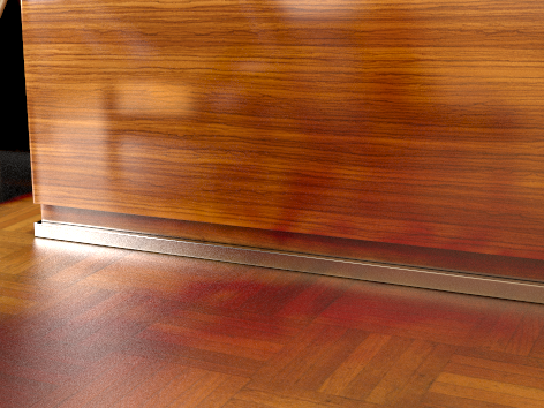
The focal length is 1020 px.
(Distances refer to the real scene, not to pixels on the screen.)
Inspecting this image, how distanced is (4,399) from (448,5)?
3.39ft

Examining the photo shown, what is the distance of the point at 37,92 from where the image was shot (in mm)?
2320

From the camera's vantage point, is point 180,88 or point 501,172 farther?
point 180,88

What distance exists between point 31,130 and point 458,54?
1.02m

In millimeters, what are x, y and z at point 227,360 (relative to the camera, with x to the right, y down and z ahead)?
(-76, 254, 1741)

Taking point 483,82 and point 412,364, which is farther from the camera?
point 483,82

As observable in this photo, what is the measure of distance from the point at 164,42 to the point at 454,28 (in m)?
0.62

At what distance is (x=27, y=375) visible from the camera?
1.69 meters

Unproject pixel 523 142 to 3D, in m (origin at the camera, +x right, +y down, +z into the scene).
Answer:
(0.45, -0.11, 1.90)

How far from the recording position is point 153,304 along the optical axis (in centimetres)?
199

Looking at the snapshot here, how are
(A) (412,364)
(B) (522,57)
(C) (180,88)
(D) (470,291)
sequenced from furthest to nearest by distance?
(C) (180,88)
(D) (470,291)
(B) (522,57)
(A) (412,364)

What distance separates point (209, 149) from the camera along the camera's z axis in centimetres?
217

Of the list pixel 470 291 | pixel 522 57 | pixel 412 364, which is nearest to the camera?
pixel 412 364

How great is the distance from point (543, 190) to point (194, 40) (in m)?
0.74

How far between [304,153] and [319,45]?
0.73 feet

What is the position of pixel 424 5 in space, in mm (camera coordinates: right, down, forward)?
(284, -368, 1903)

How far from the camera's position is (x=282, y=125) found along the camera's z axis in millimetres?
2084

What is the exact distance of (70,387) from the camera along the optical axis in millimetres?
1641

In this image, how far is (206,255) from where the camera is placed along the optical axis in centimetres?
225

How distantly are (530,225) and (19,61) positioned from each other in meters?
1.57

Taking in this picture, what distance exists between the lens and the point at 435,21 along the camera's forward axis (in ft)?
6.24

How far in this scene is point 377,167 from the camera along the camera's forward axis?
6.64ft

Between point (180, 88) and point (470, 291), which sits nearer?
point (470, 291)
